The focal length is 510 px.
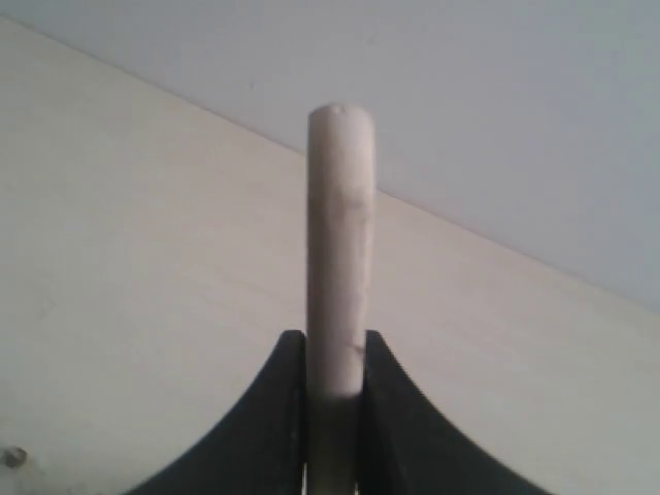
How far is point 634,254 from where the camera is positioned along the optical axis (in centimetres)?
45.8

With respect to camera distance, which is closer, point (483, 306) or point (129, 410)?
point (129, 410)

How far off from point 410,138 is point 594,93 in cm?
14.8

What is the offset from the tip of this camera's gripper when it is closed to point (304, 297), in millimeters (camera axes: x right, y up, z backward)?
(-17, -13, -218)

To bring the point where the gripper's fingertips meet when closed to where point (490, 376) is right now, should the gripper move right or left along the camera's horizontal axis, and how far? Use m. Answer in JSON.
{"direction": "right", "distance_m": 0.105}

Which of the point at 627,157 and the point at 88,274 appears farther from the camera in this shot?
the point at 627,157

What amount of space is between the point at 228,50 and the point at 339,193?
42.6 cm

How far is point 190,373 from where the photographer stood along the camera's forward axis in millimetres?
266

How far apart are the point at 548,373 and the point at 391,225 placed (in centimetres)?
16.9

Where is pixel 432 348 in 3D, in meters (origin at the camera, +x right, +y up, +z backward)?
(0.070, -0.080, -0.341)

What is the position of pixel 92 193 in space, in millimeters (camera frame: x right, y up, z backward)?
(-161, 24, -350)

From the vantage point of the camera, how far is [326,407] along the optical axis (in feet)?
0.295

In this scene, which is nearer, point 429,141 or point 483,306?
point 483,306

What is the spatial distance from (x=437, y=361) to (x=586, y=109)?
23.7 cm

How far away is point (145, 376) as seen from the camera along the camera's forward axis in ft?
0.840

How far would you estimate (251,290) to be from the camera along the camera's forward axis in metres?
0.327

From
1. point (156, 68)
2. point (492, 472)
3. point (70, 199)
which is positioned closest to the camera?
point (492, 472)

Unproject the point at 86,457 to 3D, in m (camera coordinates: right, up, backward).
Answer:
(-0.103, -0.097, -0.218)

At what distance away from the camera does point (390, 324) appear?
346 mm

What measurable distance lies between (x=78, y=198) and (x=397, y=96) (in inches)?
10.49

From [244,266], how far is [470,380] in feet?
0.543

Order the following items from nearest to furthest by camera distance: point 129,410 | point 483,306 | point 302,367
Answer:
1. point 302,367
2. point 129,410
3. point 483,306

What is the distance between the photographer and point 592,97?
402 millimetres

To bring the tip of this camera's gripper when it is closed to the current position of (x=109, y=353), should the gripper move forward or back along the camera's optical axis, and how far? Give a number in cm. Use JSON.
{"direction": "forward", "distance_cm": 14.0}

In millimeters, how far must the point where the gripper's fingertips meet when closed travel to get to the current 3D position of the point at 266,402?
37

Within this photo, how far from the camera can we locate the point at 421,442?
2.91 inches

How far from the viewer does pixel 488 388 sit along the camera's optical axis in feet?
1.080
